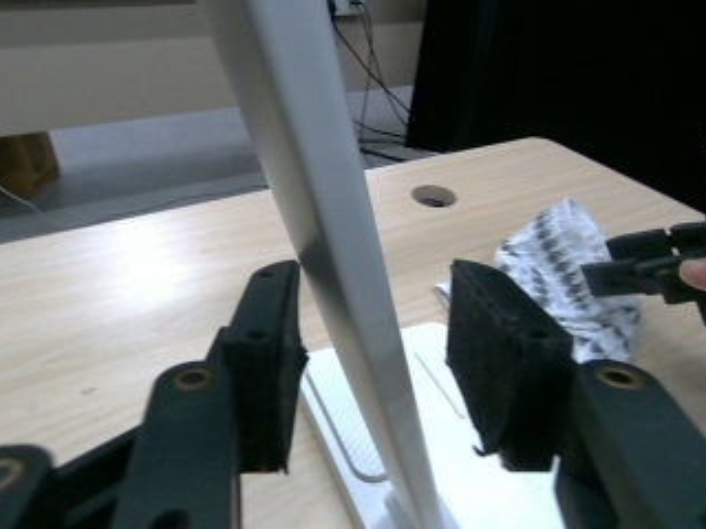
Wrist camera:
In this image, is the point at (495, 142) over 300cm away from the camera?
no

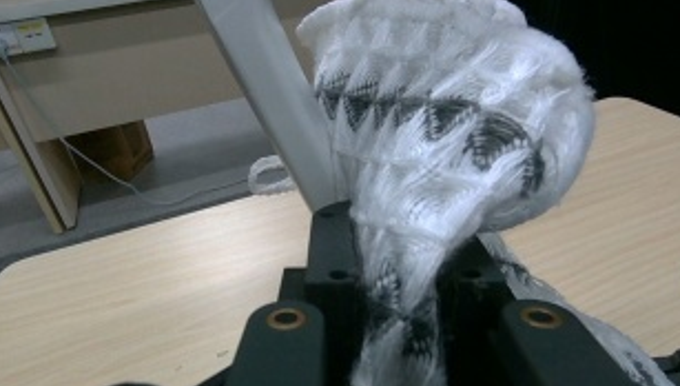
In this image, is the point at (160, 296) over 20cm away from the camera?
yes

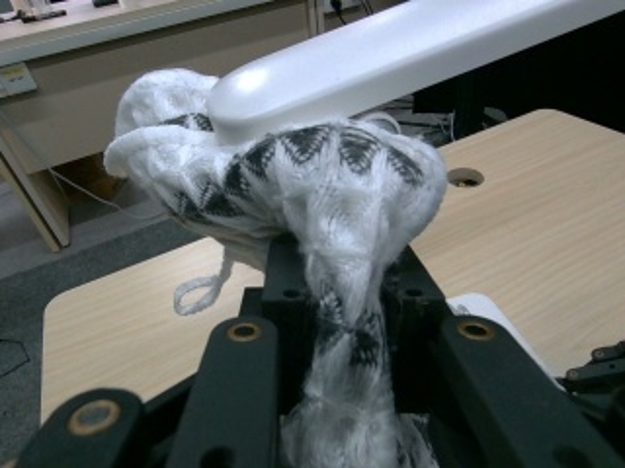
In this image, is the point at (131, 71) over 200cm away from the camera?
no

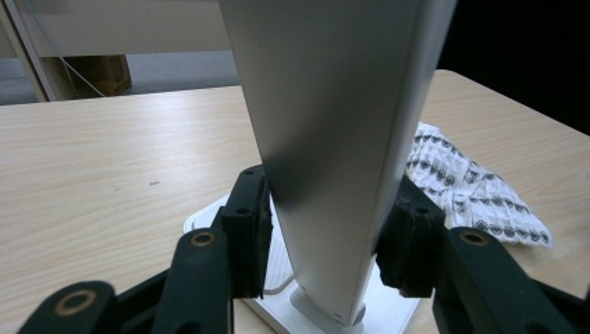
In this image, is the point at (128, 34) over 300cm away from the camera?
no

